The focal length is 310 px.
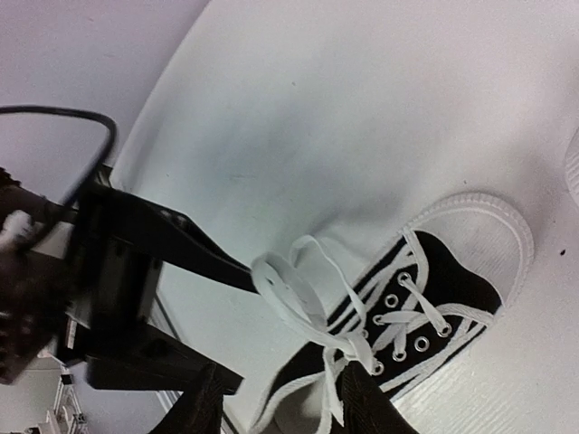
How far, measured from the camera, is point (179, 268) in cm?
38.6

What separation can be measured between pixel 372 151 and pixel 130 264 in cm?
20.3

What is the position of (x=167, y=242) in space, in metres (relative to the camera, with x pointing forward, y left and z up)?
(0.136, 0.053, -0.011)

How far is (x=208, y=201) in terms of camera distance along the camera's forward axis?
0.370 m

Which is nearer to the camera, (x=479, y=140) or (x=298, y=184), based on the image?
(x=479, y=140)

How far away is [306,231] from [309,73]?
0.168 metres

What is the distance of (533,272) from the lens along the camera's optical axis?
162 millimetres

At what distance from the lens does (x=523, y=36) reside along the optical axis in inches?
6.97

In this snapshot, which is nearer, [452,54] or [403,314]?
[403,314]

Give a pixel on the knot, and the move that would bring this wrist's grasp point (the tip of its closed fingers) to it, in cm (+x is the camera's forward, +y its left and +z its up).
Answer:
(354,345), offset (6.2, -3.6, -1.8)

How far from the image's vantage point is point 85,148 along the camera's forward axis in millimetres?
541

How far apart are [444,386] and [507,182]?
0.154 meters

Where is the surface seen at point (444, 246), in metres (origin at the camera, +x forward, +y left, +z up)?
(0.170, -0.097, -0.017)

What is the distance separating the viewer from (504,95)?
0.188 m

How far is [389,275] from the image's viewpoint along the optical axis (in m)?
0.185

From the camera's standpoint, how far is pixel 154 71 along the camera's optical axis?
1.741 ft

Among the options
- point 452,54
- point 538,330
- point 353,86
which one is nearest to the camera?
point 538,330

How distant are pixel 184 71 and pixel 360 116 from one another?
1.170 ft
